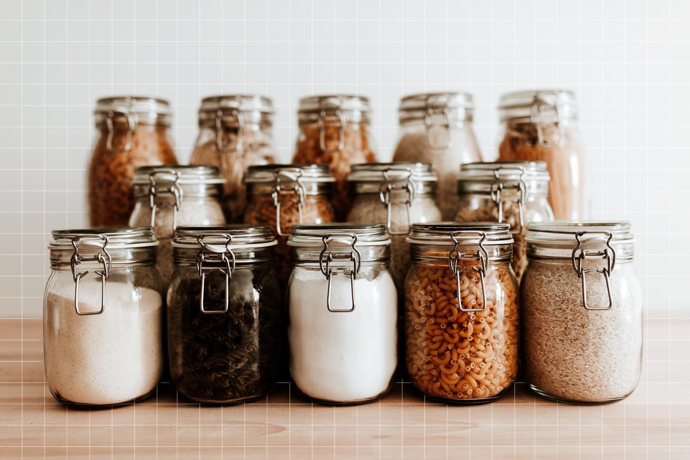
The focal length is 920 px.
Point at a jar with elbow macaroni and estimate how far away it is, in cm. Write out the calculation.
Position in the image: (461, 311)
Endpoints: (459, 224), (463, 402)
Size in pixels = √((463 - 459)² + (402 - 224)²) = 178 px
Real size ≈ 16.7 cm
Depth = focal length · real size / size in pixels = 920 · 16.7 / 178 = 86.3 cm
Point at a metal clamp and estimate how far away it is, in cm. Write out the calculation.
Position in the image: (459, 270)
Endpoints: (466, 230), (472, 311)
Size in pixels = √((472 - 466)² + (311 - 230)²) = 81 px
Real size ≈ 7.5 cm
Depth = focal length · real size / size in pixels = 920 · 7.5 / 81 = 85.2 cm
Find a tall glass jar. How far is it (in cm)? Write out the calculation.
Position in the image: (341, 311)
Endpoints: (339, 223), (345, 403)
Size in pixels = √((345 - 339)² + (403 - 223)²) = 180 px
Real size ≈ 16.9 cm
Depth = focal length · real size / size in pixels = 920 · 16.9 / 180 = 86.4 cm
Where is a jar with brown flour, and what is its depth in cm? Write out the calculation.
Position in the image: (103, 316)
Endpoints: (100, 405), (105, 230)
Size in pixels = √((105 - 100)² + (405 - 230)²) = 175 px
Real size ≈ 16.6 cm
Depth = focal length · real size / size in pixels = 920 · 16.6 / 175 = 87.3 cm
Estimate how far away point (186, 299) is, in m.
0.874
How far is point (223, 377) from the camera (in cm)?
86.6
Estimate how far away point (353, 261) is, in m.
0.863
